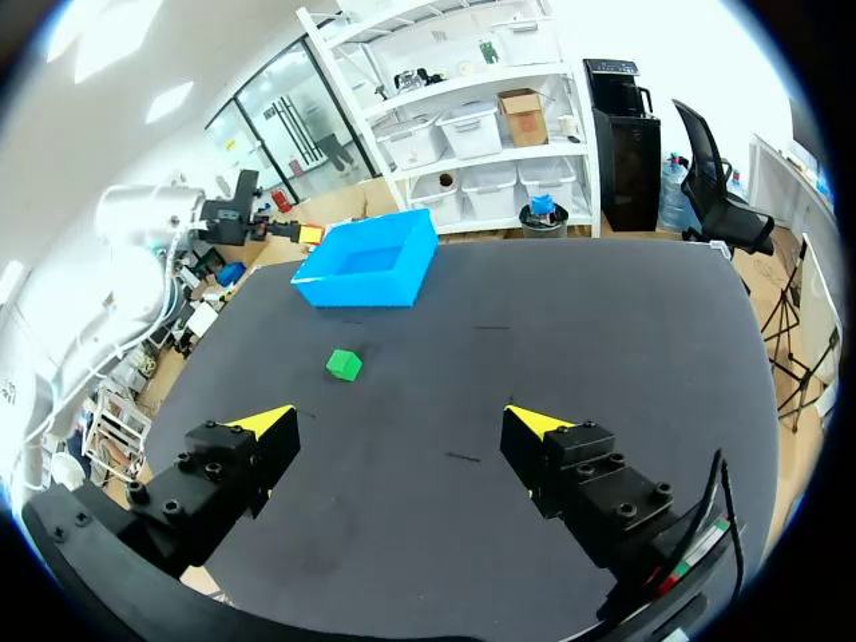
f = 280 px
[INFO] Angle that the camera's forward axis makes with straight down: 45 deg
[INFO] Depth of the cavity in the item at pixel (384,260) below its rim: 7.0 centimeters
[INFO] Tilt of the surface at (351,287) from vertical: 1 deg
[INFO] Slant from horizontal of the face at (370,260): 3 deg
